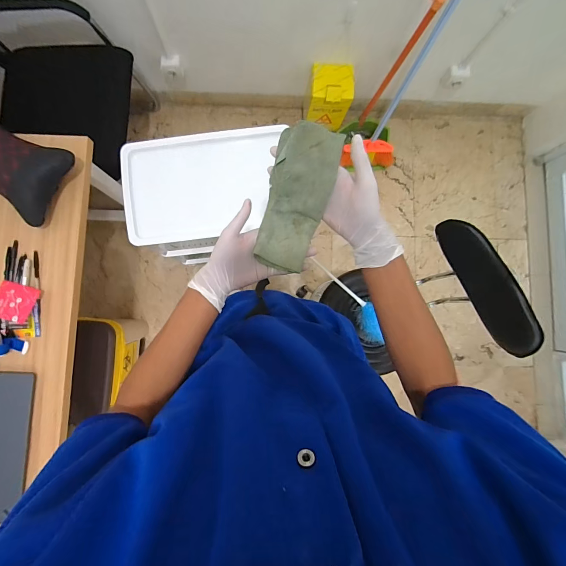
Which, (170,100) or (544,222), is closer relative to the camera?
(170,100)

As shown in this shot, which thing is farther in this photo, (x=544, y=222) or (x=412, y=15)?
(x=544, y=222)

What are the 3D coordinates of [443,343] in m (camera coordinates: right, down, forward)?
(0.195, 0.073, 0.400)

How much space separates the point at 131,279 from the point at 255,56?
42.41 inches

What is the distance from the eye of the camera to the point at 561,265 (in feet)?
4.664

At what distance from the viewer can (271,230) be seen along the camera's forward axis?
433 millimetres

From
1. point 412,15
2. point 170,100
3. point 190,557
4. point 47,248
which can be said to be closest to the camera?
point 190,557

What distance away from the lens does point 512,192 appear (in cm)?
147.4

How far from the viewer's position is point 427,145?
146.2 cm

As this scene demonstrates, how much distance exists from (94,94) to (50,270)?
2.518 ft

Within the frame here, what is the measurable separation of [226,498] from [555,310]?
5.704 feet

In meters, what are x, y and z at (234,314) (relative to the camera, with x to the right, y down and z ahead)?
(-0.082, 0.050, 0.496)

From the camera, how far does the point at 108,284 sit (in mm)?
1338

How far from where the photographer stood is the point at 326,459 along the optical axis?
0.726 ft

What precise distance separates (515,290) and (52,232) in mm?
1024

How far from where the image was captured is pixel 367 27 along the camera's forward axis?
3.285 ft

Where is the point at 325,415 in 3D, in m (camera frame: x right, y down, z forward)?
(0.033, 0.108, 0.261)

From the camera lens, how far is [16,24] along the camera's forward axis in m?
0.996

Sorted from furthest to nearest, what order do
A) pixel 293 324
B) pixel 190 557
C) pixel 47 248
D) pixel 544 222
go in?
pixel 544 222 > pixel 47 248 > pixel 293 324 > pixel 190 557

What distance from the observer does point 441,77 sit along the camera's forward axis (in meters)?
1.255

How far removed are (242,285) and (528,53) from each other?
5.895 feet

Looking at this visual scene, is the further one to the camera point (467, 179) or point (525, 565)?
point (467, 179)

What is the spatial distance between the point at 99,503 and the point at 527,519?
0.829 ft
